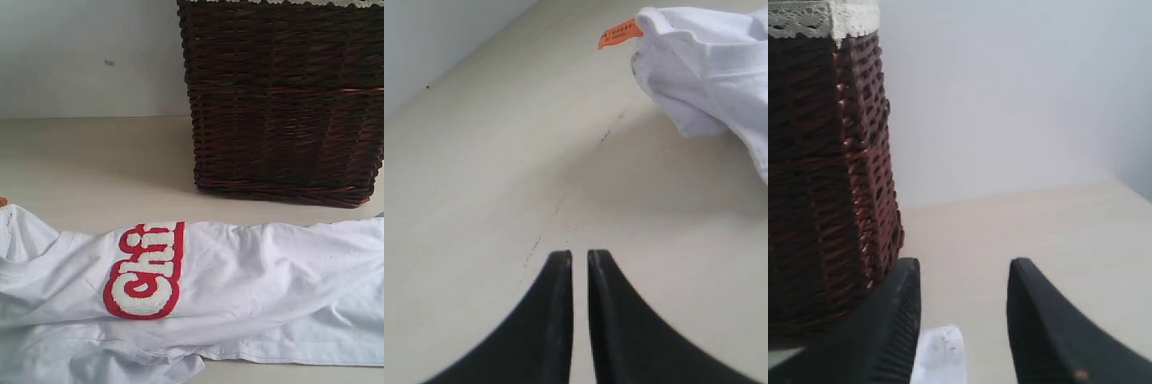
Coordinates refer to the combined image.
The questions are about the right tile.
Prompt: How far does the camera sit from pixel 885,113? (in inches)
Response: I'd say 18.1 inches.

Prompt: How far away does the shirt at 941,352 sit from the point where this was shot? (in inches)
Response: The depth is 15.3 inches.

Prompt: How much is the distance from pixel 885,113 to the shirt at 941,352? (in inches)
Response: I'd say 10.4 inches.

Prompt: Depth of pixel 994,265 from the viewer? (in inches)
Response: Approximately 20.4 inches.

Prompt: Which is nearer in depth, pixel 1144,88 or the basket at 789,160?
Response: That's the basket at 789,160.

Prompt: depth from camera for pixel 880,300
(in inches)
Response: It's 3.6 inches away.

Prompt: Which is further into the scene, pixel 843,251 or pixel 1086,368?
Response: It's pixel 843,251.

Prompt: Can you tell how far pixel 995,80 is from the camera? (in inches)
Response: Roughly 23.5 inches.

